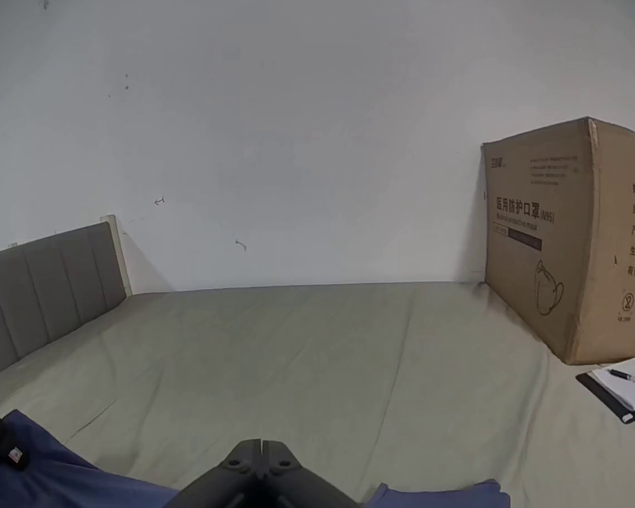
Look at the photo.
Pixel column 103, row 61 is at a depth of 108.5 cm.
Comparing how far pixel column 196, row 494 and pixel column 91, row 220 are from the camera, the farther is pixel column 91, row 220.
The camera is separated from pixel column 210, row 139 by 112.9 cm.
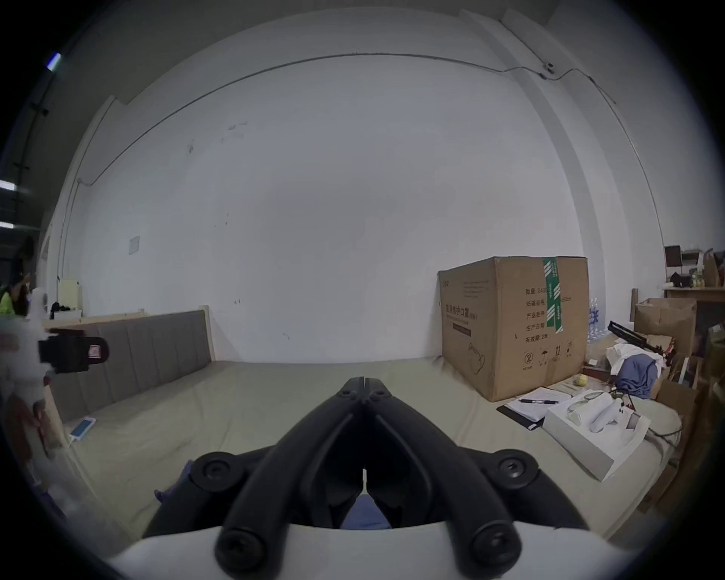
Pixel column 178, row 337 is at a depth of 90.5 cm.
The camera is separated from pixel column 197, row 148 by 124.5 cm.
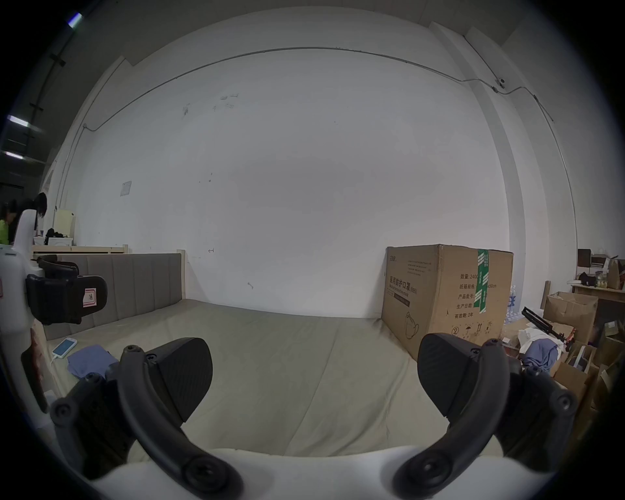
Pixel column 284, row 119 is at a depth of 123.3 cm.
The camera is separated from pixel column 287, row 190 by 122.5 cm.
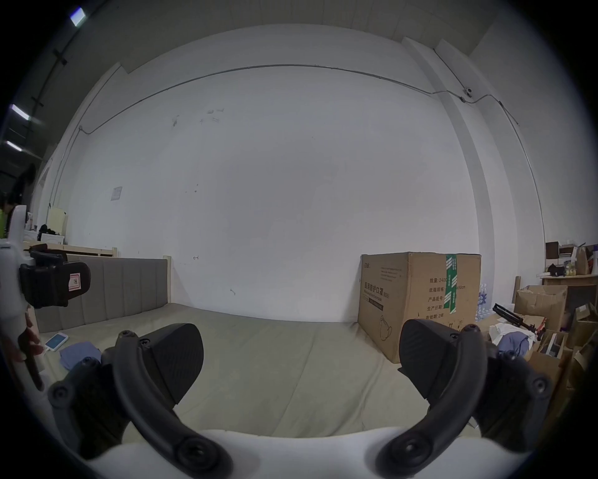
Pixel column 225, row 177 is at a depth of 129.7 cm.
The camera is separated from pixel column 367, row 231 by 125.4 cm.
